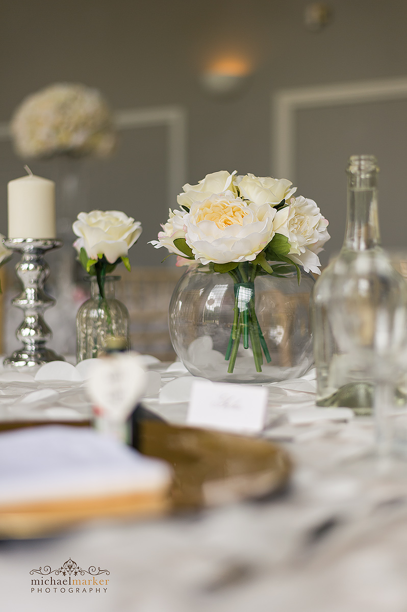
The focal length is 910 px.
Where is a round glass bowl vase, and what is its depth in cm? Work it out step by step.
Location: (242, 323)
Opposite edges: (169, 318), (309, 328)
Size in pixels = √((309 − 169)² + (328 − 318)²) = 140 px
Physical size ≈ 18.6 cm
Depth = focal length × physical size / size in pixels = 910 × 18.6 / 140 = 120.9 cm
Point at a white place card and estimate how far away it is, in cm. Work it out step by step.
Location: (227, 406)
Opposite edges: (189, 403), (265, 409)
Size in pixels = √((265 − 189)² + (409 − 403)²) = 76 px
Physical size ≈ 8.2 cm
Depth = focal length × physical size / size in pixels = 910 × 8.2 / 76 = 98.2 cm
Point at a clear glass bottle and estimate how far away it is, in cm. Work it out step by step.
Location: (101, 321)
Opposite edges: (94, 357), (111, 276)
Size in pixels = √((111 − 94)² + (357 − 276)²) = 83 px
Physical size ≈ 12.3 cm
Depth = focal length × physical size / size in pixels = 910 × 12.3 / 83 = 134.9 cm
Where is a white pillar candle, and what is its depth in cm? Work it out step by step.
Location: (31, 207)
Opposite edges: (30, 174), (32, 237)
Size in pixels = √((32 − 30)² + (237 − 174)²) = 63 px
Physical size ≈ 9.9 cm
Depth = focal length × physical size / size in pixels = 910 × 9.9 / 63 = 143.0 cm
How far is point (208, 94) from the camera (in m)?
4.137
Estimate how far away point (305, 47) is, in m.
3.930
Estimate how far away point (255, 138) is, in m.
4.046
